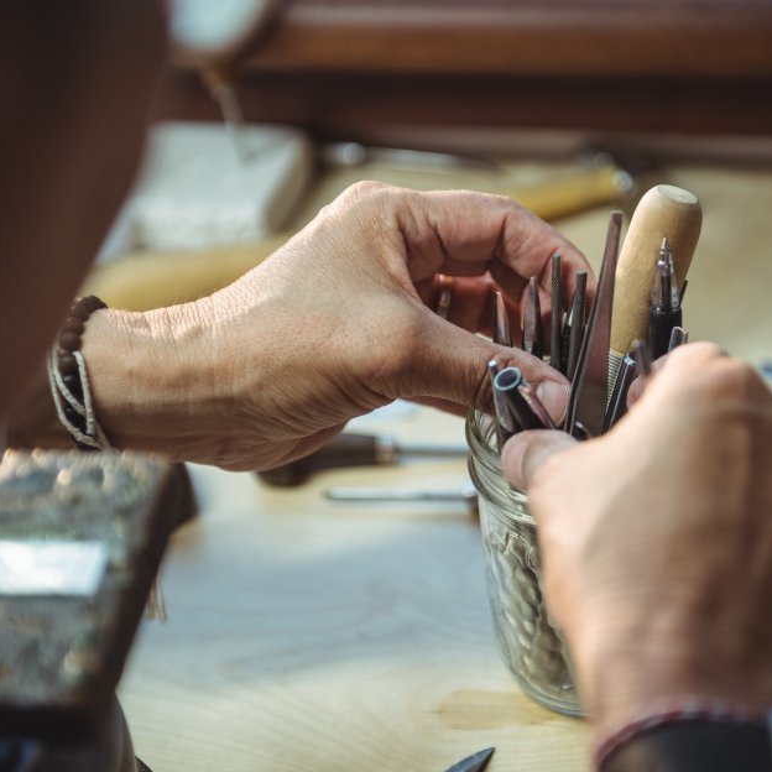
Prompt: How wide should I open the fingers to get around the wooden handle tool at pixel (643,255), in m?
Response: A gripper closing on the wooden handle tool at pixel (643,255) needs an opening of about 0.027 metres.

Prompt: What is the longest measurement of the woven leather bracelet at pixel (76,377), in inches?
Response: The maximum extent of the woven leather bracelet at pixel (76,377) is roughly 2.5 inches.

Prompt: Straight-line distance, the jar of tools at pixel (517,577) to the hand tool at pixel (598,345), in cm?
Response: Measured point to point, the jar of tools at pixel (517,577) and the hand tool at pixel (598,345) are 10.2 centimetres apart.

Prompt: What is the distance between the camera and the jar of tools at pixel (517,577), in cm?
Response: In camera coordinates, the jar of tools at pixel (517,577) has a depth of 64.7 centimetres.

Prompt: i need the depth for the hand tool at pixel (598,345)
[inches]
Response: Measured from the camera, the hand tool at pixel (598,345) is 24.0 inches away.

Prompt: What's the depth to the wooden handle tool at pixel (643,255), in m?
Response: In this image, the depth of the wooden handle tool at pixel (643,255) is roughly 0.635 metres.

